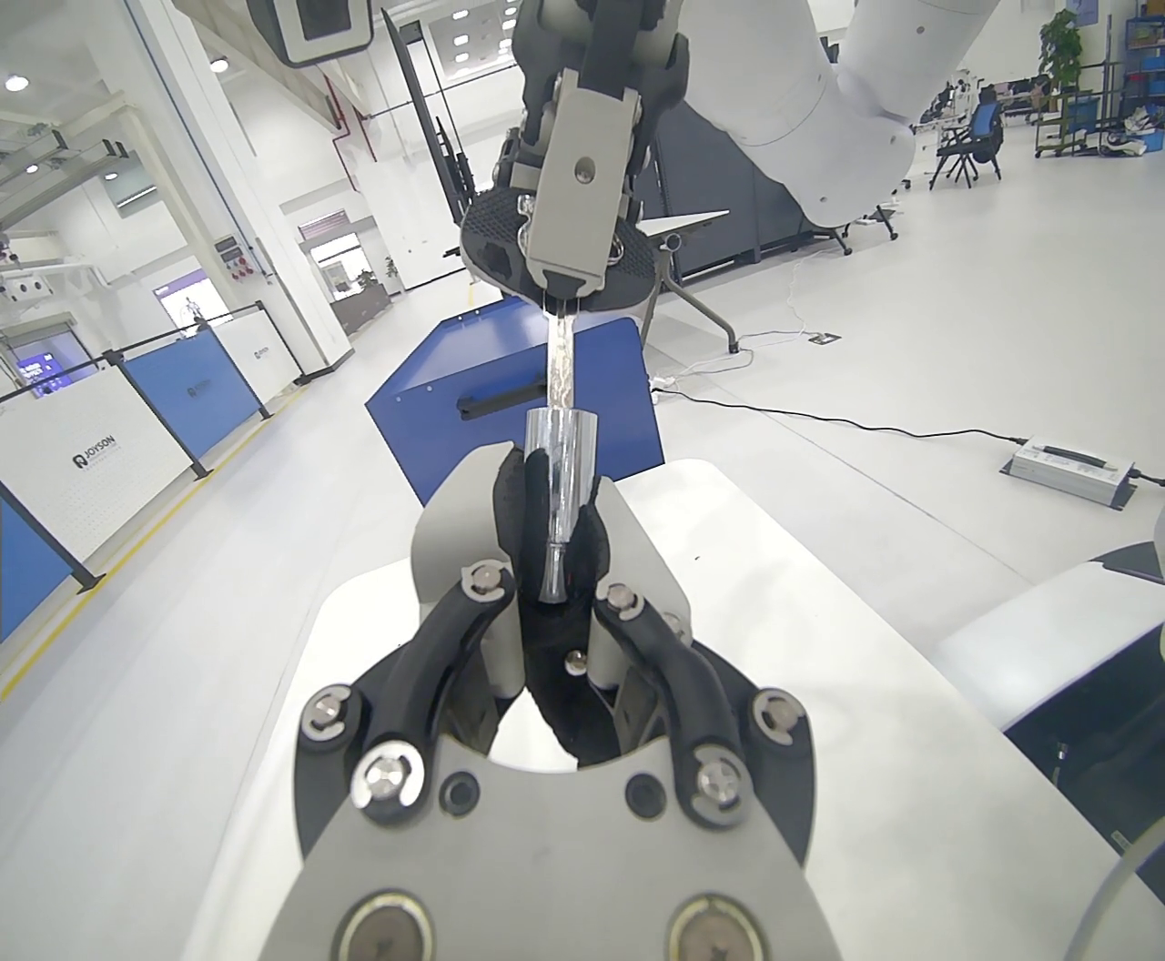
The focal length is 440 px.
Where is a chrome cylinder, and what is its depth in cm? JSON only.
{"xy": [564, 435], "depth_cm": 11.5}
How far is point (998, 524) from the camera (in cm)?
107.5
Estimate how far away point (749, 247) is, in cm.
386.6
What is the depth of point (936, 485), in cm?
125.2
